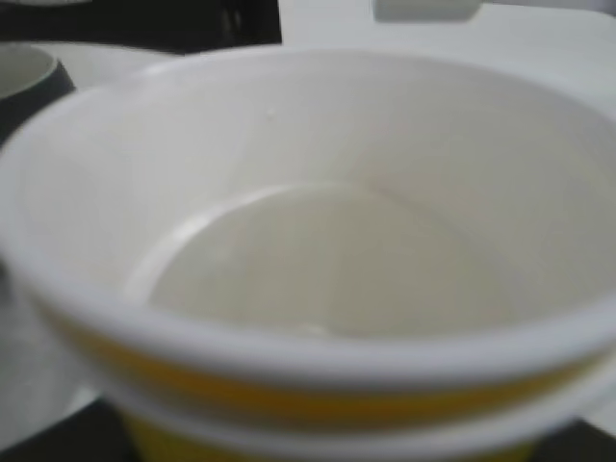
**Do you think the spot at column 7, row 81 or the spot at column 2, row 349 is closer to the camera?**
the spot at column 2, row 349

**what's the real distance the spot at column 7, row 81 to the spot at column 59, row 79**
46 mm

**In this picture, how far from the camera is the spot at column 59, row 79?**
220 mm

